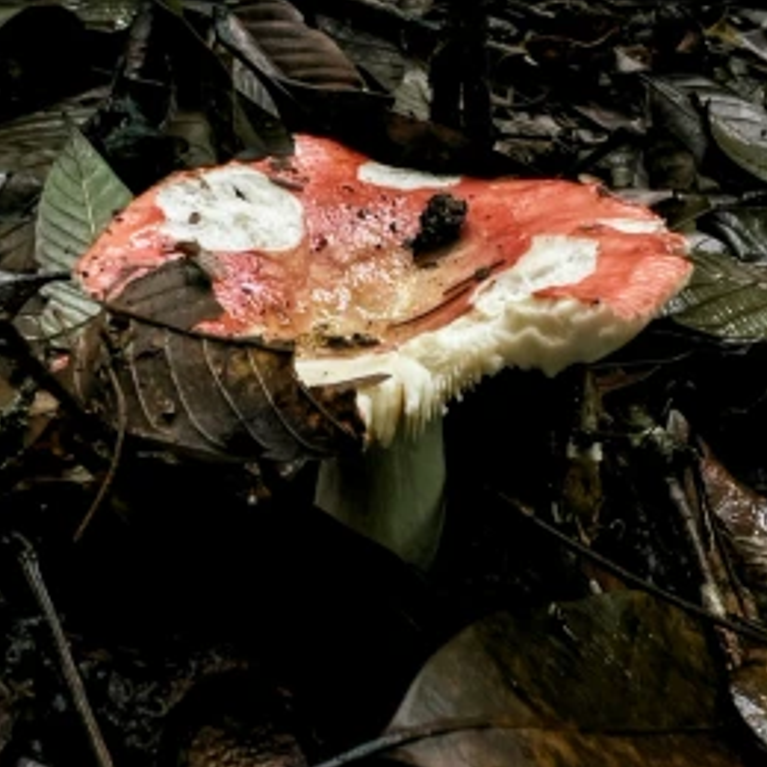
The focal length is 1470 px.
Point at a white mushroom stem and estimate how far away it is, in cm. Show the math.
Location: (390, 491)
Opposite edges: (355, 455), (441, 541)
Size in the image = √((441 − 355)² + (541 − 455)²) = 122 px
Real size ≈ 1.8 cm
Depth = focal length × real size ÷ size in the image = 1470 × 1.8 ÷ 122 = 21.7 cm
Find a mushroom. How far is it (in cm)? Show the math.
Location: (396, 293)
Opposite edges: (84, 264), (650, 317)
Size in the image = √((650 − 84)² + (317 − 264)²) = 568 px
Real size ≈ 8.5 cm
Depth = focal length × real size ÷ size in the image = 1470 × 8.5 ÷ 568 = 22.0 cm
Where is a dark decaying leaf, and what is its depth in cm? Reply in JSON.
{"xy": [600, 733], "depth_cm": 18.0}
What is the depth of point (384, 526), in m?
0.218
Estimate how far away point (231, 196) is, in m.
0.233
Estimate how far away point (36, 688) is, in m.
0.193
